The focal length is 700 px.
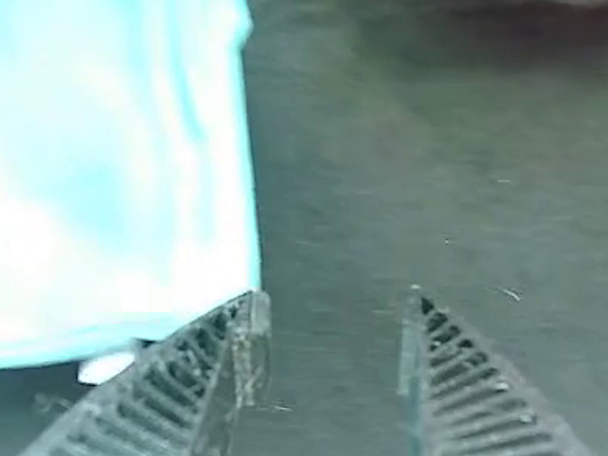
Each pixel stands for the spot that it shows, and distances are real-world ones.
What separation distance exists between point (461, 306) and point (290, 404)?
0.062 m

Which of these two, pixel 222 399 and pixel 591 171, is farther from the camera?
pixel 591 171

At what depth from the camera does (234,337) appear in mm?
123

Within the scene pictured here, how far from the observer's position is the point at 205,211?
0.668 ft

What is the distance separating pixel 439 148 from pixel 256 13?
7.1 centimetres

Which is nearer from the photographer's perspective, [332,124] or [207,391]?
[207,391]

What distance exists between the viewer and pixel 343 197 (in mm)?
221

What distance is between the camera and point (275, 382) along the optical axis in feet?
0.729

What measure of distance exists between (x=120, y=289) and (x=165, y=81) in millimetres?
63

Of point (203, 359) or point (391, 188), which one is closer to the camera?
point (203, 359)

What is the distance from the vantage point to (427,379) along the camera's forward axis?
107 mm

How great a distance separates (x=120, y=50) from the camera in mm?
207

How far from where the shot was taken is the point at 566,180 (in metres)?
0.223

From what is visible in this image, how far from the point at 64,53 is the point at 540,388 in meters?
0.178

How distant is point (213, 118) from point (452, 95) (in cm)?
7.5

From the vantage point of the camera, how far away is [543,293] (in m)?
0.224

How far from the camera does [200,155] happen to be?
205 millimetres

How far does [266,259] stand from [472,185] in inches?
2.71

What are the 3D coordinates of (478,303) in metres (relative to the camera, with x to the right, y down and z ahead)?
(0.055, 0.023, 0.223)

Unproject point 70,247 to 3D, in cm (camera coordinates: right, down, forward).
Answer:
(-6.8, 0.6, 20.6)

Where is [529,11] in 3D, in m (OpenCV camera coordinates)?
(0.071, -0.068, 0.221)
